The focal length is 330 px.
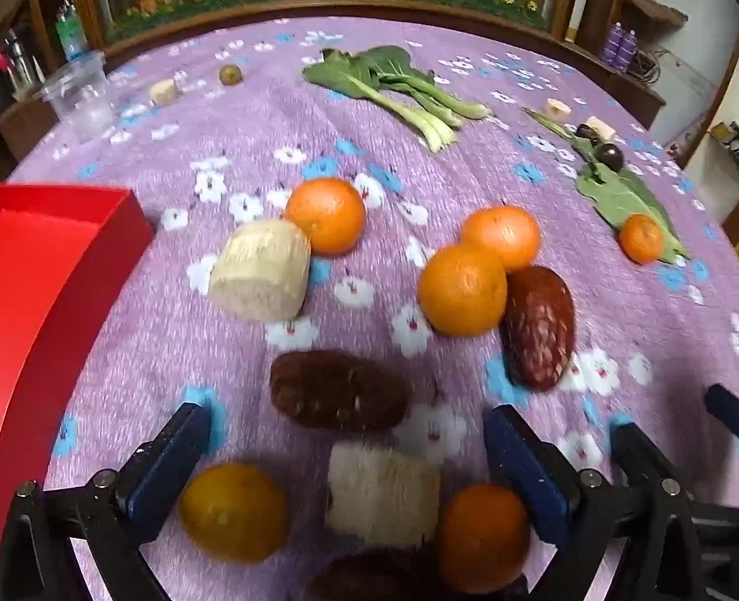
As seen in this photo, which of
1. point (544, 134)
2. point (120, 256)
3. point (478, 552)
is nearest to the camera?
point (478, 552)

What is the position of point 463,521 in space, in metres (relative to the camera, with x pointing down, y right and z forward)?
(0.059, 0.027, 0.073)

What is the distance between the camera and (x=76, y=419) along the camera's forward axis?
0.312 feet

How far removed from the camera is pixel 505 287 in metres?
0.12

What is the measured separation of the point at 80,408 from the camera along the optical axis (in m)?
0.10

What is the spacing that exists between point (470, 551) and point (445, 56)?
47.9 centimetres

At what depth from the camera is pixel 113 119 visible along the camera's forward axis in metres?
0.23

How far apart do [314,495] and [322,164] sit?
16.8cm

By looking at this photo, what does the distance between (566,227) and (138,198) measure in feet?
0.88

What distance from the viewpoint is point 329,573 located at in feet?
0.25

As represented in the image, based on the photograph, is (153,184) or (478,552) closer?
(478,552)

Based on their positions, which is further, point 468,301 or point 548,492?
point 468,301

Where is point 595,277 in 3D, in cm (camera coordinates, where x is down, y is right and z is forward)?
(-1.4, 13.0, 15.6)

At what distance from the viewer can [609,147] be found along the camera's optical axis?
0.693 feet

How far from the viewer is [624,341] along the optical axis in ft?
0.45

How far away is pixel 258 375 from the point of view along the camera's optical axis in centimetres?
11.6

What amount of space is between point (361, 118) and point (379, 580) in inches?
10.17

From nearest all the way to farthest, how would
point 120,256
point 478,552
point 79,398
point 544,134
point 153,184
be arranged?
point 478,552
point 79,398
point 120,256
point 153,184
point 544,134

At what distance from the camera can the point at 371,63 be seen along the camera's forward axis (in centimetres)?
23.9

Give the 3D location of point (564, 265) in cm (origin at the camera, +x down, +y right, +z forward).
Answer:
(-2.0, 10.7, 15.7)

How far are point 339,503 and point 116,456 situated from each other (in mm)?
94

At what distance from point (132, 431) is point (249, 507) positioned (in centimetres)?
6.5

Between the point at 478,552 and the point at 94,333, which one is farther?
the point at 94,333
